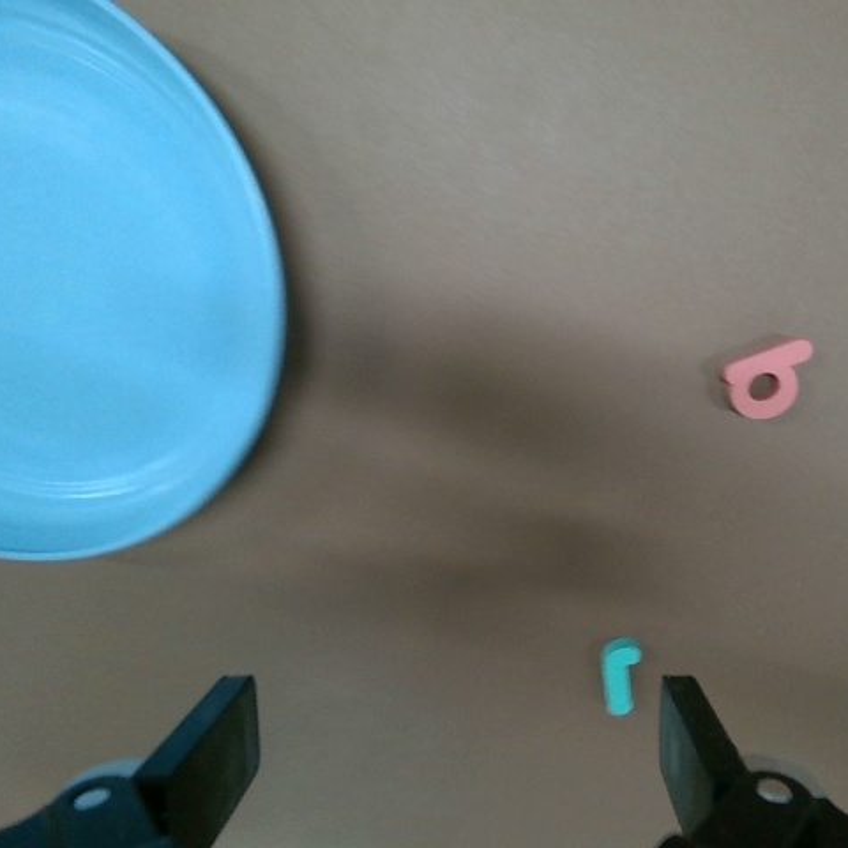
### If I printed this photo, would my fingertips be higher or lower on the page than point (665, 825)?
The fingertips are higher in the photo.

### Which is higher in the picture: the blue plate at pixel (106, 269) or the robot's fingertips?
The blue plate at pixel (106, 269) is higher in the picture.

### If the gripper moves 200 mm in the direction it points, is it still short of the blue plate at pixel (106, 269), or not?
no

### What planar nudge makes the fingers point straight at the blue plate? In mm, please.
128 mm left and 112 mm up should do it.

